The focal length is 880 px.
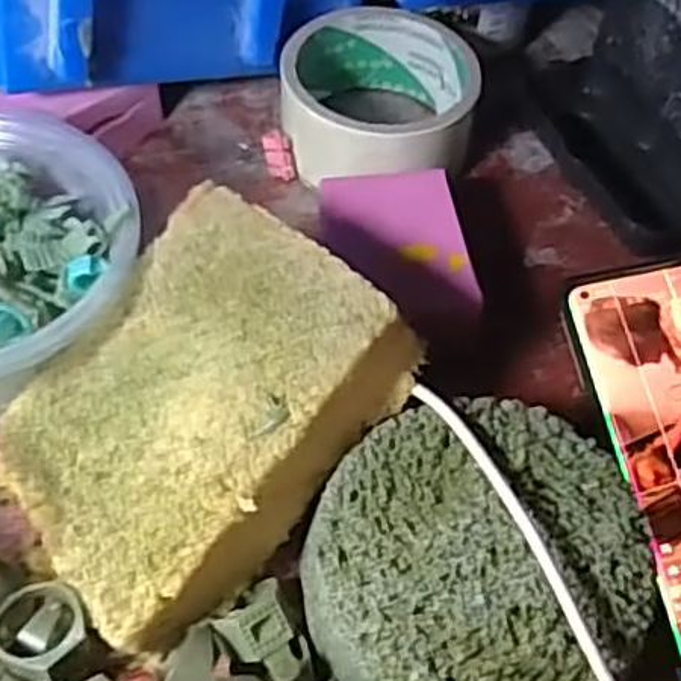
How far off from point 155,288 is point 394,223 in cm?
10.0

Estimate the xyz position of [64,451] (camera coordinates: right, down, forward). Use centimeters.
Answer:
(-8.6, 3.5, 27.8)

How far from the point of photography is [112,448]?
10.73 inches

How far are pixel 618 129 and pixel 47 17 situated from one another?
25.6 centimetres

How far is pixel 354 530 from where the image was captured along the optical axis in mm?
262

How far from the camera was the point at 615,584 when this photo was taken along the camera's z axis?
25.0 centimetres

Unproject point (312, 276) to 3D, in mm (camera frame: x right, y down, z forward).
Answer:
(-9, -20, 275)

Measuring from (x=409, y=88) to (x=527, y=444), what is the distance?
0.229m

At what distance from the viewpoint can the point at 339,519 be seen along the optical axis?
265mm

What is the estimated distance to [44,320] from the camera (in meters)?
0.283

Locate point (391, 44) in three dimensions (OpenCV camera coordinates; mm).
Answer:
(25, -142, 423)

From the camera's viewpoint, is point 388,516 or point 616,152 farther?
point 616,152

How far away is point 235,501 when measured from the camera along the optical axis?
0.253m

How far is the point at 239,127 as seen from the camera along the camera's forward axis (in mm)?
427

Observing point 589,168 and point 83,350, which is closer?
point 83,350

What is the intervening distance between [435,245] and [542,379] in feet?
0.222

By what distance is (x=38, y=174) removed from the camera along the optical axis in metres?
0.334

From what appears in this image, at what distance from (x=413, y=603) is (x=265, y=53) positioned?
10.19 inches

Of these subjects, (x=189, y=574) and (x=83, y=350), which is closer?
(x=189, y=574)

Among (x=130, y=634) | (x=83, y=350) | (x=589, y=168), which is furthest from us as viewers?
(x=589, y=168)

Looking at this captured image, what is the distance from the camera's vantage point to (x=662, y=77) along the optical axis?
1.289 feet

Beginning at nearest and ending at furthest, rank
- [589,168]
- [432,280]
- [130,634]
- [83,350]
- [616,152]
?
[130,634] → [83,350] → [432,280] → [589,168] → [616,152]

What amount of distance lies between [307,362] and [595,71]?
254 millimetres
